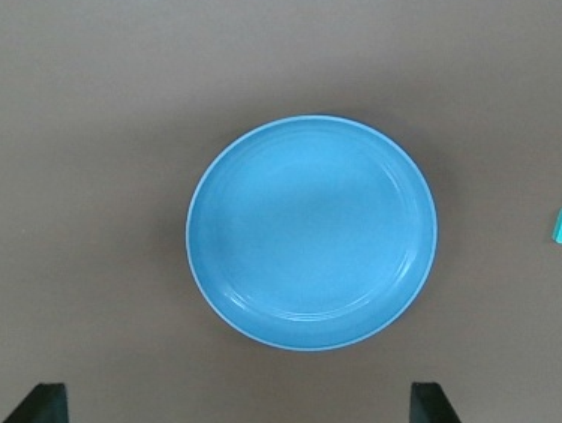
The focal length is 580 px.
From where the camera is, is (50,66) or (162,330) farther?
(162,330)

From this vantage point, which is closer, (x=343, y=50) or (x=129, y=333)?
(x=343, y=50)

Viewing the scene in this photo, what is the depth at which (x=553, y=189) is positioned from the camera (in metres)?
0.481

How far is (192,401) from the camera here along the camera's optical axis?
53.6 cm

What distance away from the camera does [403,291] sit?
48.4 cm

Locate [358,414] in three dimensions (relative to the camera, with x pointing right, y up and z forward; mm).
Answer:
(72, -186, 546)

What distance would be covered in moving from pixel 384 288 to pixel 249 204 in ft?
0.439

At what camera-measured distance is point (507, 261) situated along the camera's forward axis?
501mm

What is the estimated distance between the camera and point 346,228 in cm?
48.1

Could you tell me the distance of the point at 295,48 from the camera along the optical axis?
1.438 feet

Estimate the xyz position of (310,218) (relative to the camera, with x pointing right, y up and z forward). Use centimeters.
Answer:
(2.4, -0.5, 47.7)

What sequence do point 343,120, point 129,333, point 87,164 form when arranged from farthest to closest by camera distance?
point 129,333 → point 87,164 → point 343,120

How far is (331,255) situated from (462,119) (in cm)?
15.3

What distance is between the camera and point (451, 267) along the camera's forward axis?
1.644 ft

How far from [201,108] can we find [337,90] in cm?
10.7

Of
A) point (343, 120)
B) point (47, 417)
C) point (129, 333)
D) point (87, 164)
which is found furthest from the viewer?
point (129, 333)

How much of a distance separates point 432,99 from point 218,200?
0.615 ft

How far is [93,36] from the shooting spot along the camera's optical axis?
0.430 metres

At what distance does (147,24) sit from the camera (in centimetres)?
42.9

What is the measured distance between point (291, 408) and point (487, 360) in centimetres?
18.3

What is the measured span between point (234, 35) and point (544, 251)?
1.039 feet

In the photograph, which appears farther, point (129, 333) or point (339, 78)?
point (129, 333)

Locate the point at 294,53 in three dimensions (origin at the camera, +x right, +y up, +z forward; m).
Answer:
(0.010, 0.121, 0.439)
